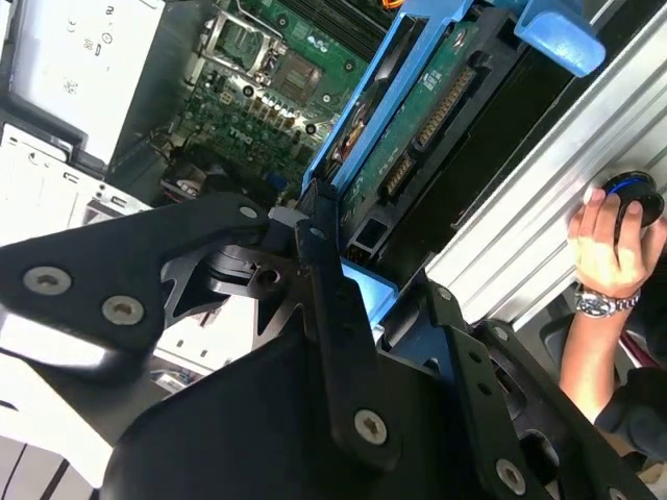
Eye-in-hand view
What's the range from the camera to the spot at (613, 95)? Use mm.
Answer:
Around 434 millimeters
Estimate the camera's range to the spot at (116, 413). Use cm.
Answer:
Around 6.1 centimeters
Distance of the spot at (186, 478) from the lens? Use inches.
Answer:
Around 2.1 inches
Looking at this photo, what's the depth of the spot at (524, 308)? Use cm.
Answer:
Around 59.3 centimeters
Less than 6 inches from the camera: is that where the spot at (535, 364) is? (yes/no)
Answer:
Yes
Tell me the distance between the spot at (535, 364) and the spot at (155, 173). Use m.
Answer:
Around 0.343 meters
